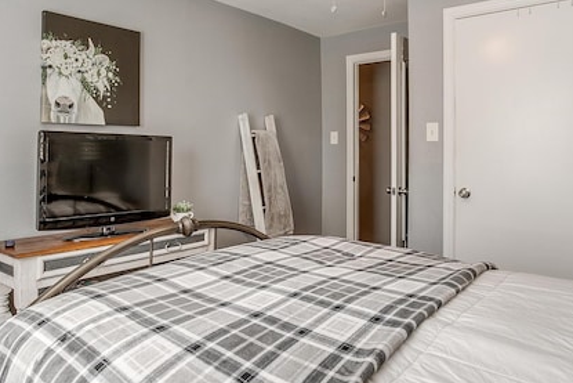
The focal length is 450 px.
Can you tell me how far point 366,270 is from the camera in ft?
5.39

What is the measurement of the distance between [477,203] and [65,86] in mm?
2664

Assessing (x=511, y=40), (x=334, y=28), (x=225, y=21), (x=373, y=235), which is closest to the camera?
(x=511, y=40)

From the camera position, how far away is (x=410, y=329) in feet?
3.72

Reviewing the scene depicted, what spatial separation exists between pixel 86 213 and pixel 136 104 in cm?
83

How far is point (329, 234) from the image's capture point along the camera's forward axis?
4651mm

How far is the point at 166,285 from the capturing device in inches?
54.8

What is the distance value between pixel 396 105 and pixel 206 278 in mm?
2241

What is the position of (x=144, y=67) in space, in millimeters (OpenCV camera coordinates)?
(-955, -836, 2919)

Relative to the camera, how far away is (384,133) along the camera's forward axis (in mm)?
5037

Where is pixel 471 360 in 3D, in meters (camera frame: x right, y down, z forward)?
(0.40, 0.36, 1.03)

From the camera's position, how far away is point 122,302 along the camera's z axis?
1.22 m

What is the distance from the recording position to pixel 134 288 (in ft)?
4.43

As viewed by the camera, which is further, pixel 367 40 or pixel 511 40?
pixel 367 40

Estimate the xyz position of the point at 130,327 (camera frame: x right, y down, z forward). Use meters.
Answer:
(-0.37, 0.32, 1.07)

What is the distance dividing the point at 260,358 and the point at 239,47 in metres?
3.13

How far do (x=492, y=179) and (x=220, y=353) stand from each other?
99.4 inches

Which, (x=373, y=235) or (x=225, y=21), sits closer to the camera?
(x=225, y=21)

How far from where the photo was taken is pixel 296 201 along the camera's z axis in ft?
14.4

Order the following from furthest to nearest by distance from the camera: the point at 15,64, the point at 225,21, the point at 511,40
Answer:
the point at 225,21 → the point at 511,40 → the point at 15,64

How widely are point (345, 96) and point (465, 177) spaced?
1.75 meters

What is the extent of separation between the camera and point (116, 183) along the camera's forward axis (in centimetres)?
253

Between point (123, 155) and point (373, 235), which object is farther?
point (373, 235)
